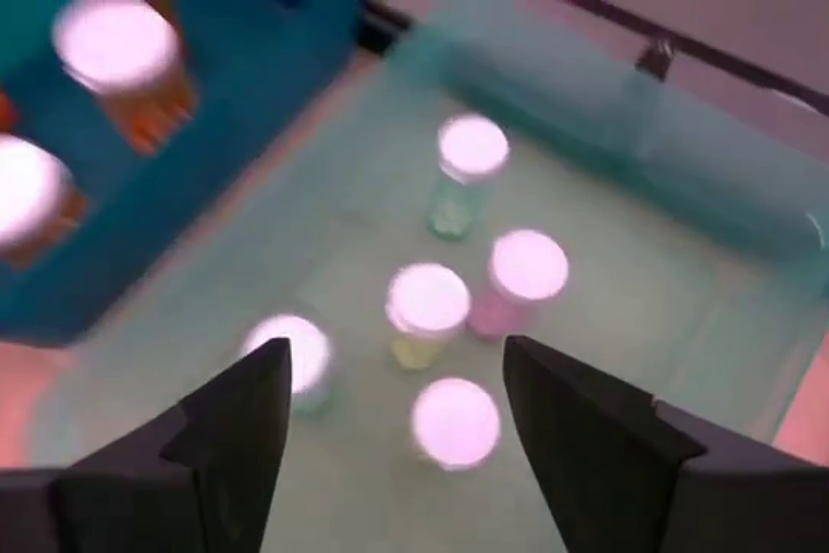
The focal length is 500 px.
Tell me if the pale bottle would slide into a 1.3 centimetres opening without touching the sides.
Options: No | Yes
No
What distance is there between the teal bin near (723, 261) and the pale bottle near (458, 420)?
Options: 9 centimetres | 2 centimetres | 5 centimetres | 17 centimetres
17 centimetres
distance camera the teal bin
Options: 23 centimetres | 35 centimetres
23 centimetres
